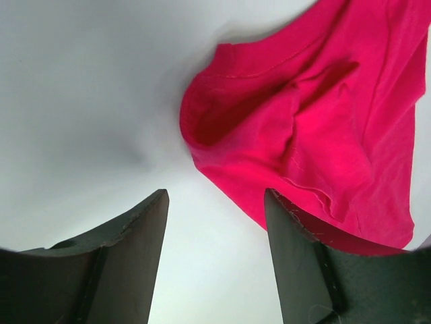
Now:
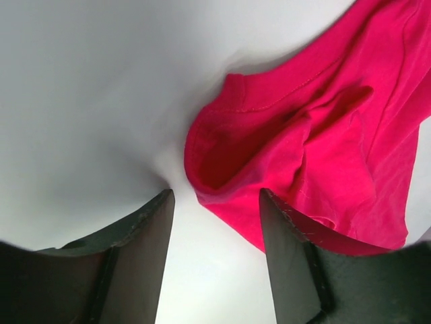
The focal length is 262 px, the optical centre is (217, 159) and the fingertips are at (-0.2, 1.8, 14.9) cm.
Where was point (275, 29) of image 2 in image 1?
[262, 3]
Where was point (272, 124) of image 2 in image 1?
[262, 92]
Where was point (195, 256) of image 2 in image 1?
[190, 226]
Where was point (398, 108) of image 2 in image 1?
[389, 87]
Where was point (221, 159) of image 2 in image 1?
[214, 122]
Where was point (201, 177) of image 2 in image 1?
[195, 138]
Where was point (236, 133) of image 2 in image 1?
[227, 98]
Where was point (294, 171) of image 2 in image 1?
[285, 140]
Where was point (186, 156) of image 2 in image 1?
[181, 118]
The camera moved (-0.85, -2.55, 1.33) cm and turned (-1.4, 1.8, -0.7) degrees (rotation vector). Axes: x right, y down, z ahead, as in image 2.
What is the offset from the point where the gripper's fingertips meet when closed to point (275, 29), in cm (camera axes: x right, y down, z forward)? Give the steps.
In image 1: (262, 3)
Lens distortion: small
Corrected for the turn = (262, 3) rotated by (1.4, -1.8, 0.7) degrees = (256, -4)
Shift in y = -4 - 29 = -33 px
Pixels from centre = -4 - 159 = -163 px
Depth = (focal length * move down - pixels from centre * move ahead) / shift = (262 * (-2.55) - (-163) * 1.33) / (-33) = (-668.1 - (-216.79)) / (-33) = -451.31 / (-33) = 13.7 cm
Right of the camera = (x - centre x) * depth / focal length = (275 - 217) * 13.7 / 262 = 3.0 cm
Down from the camera = (y - centre y) * depth / focal length = (29 - 159) * 13.7 / 262 = -6.8 cm
From the fingertips = (right, down, depth) - fingertips = (3.0, -6.8, 13.7) - (-0.2, 1.8, 14.9) = (3.2, -8.6, -1.2) cm
Between the fingers? no
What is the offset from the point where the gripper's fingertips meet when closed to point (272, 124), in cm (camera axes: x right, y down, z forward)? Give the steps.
In image 1: (262, 92)
Lens distortion: small
Corrected for the turn = (262, 92) rotated by (1.4, -1.8, 0.7) degrees = (255, 86)
Shift in y = 86 - 124 = -38 px
Pixels from centre = 86 - 159 = -73 px
Depth = (focal length * move down - pixels from centre * move ahead) / shift = (262 * (-2.55) - (-73) * 1.33) / (-38) = (-668.1 - (-97.09)) / (-38) = -571.01 / (-38) = 15.0 cm
Right of the camera = (x - centre x) * depth / focal length = (272 - 217) * 15.0 / 262 = 3.1 cm
Down from the camera = (y - centre y) * depth / focal length = (124 - 159) * 15.0 / 262 = -2.0 cm
From the fingertips = (right, down, depth) - fingertips = (3.1, -2.0, 15.0) - (-0.2, 1.8, 14.9) = (3.3, -3.8, 0.1) cm
Between the fingers? no
